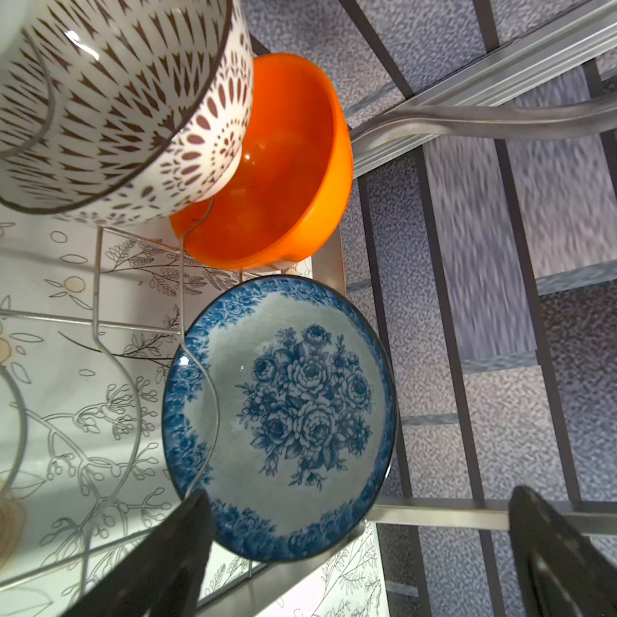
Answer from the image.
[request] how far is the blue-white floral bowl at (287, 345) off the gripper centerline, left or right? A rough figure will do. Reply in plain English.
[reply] 43 mm left, more or less.
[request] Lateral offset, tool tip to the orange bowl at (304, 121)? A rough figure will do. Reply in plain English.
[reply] 32 mm left or so.
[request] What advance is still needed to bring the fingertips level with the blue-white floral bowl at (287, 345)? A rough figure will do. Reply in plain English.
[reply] The blue-white floral bowl at (287, 345) is 110 mm ahead.
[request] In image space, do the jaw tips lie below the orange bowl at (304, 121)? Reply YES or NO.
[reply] YES.
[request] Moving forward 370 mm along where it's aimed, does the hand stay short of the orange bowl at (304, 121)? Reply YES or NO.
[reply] NO.
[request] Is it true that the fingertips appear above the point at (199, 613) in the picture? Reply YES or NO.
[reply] YES.
